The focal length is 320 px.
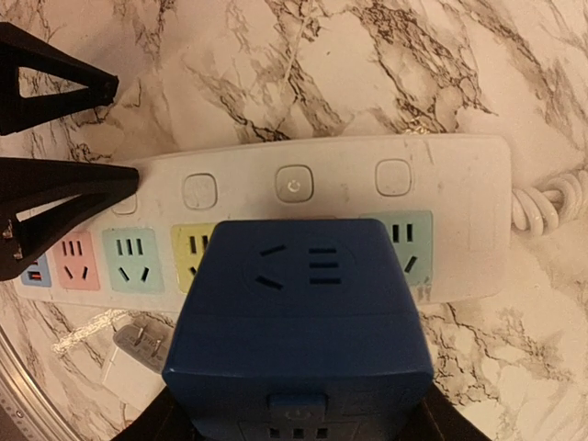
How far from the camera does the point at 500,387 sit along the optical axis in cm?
16.9

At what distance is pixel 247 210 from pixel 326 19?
110 mm

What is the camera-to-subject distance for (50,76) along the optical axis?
6.49 inches

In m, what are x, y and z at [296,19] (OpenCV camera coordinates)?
(0.005, -0.106, 0.148)

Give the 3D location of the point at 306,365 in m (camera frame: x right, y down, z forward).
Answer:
(0.004, 0.030, 0.060)

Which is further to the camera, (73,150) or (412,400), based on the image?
(73,150)

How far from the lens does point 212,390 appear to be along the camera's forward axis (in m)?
0.06

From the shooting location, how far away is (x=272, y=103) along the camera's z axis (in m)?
0.16

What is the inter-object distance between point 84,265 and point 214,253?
10.7 centimetres

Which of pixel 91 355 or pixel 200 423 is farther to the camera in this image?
pixel 91 355

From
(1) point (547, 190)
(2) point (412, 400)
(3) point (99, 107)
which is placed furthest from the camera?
(3) point (99, 107)

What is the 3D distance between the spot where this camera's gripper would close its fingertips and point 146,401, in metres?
0.13

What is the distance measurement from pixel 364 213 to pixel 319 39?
0.10 metres

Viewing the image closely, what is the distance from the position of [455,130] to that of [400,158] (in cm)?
5.3

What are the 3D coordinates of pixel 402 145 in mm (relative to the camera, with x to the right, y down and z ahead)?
(48, -30, 124)

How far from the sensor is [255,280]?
8.2 centimetres

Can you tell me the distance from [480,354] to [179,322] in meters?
0.19

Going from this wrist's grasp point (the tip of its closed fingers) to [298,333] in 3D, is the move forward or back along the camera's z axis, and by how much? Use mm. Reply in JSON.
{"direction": "back", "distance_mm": 26}

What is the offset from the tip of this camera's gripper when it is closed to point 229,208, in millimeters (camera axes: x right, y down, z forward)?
(-26, -56, 42)

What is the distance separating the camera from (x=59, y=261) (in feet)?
0.49

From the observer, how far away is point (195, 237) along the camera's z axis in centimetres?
13.9

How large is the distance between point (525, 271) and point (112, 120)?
10.58 inches

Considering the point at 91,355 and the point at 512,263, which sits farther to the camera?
the point at 91,355

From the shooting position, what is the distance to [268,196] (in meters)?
0.13

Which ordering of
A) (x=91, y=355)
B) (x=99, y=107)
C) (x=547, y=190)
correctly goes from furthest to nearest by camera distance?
(x=91, y=355)
(x=99, y=107)
(x=547, y=190)

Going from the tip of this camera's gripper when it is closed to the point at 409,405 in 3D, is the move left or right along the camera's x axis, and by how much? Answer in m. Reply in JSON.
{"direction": "right", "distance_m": 0.029}

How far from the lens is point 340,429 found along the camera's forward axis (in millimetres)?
68
